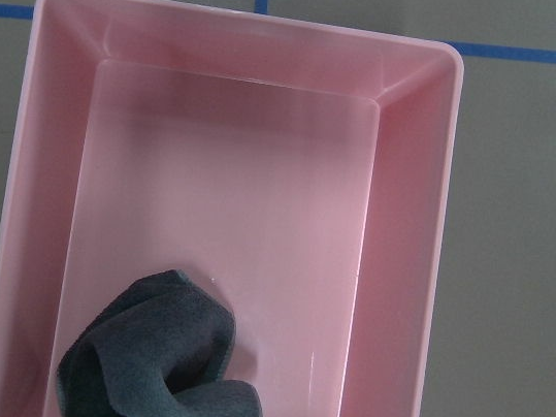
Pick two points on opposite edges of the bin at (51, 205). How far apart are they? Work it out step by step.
Actual size ≈ 24.5 cm
Edge pixels: (3, 211), (436, 276)
Apparent size = √((436 - 3)² + (276 - 211)²) = 438 px
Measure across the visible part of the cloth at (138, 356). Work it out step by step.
Actual size ≈ 12.1 cm
Edge pixels: (64, 356), (230, 356)
Apparent size = 230 - 64 = 166 px
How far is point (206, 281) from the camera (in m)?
0.37
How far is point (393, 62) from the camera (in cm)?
29.8
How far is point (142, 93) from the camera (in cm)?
36.7
